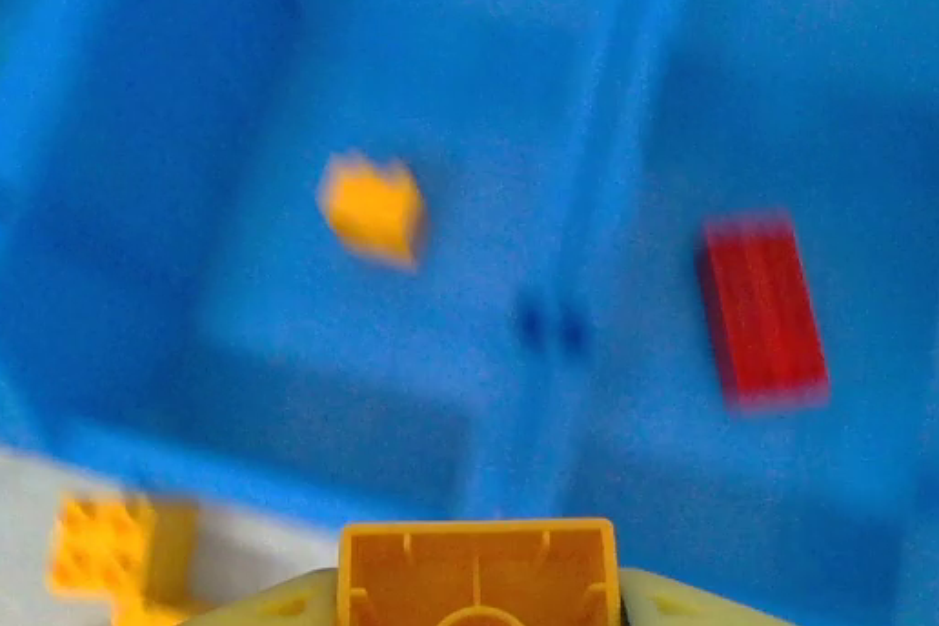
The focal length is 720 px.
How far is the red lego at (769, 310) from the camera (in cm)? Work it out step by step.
Physical size ≈ 3.6 cm
Edges: (706, 323), (811, 302)
Size in pixels = √((811 − 706)² + (323 − 302)²) = 107 px
Distance from the camera = focal length × physical size ÷ size in pixels = 720 × 3.6 ÷ 107 = 24.2 cm
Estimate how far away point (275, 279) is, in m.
0.29
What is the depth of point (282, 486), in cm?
21.5
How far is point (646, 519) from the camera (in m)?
0.26
